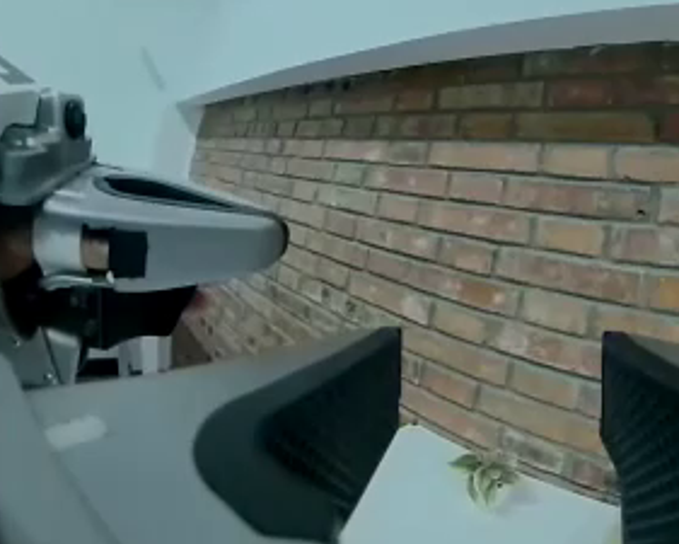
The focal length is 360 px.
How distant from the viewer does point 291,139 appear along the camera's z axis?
1105mm

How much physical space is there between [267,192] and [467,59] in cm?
78.2

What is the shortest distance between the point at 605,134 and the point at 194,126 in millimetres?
1976

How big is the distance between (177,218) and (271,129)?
1.161 m

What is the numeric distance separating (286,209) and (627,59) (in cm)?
94.2

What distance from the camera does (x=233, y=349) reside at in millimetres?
1397

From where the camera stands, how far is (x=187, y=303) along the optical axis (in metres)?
0.208

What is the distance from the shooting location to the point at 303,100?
42.02 inches

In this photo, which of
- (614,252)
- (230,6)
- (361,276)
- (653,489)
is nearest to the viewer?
(653,489)

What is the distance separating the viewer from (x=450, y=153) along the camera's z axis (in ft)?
2.065

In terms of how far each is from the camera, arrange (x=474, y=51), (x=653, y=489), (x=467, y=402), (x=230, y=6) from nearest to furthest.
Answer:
(x=653, y=489) < (x=474, y=51) < (x=467, y=402) < (x=230, y=6)

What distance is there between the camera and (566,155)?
0.449m

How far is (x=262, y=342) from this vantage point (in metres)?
1.212

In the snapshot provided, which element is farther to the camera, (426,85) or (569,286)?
(426,85)

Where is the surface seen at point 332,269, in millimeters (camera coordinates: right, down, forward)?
(-17, -6, 918)

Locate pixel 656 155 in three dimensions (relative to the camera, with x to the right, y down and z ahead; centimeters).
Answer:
(40.8, -13.5, 34.1)

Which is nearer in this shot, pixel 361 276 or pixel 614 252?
pixel 614 252

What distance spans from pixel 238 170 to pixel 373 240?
2.704ft

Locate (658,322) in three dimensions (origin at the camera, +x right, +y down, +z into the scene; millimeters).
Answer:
(393, 97, 365)

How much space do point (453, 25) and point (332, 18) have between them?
0.381m

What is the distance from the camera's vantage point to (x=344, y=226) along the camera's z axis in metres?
0.880

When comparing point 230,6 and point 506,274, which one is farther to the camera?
point 230,6

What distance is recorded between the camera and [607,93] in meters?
0.383
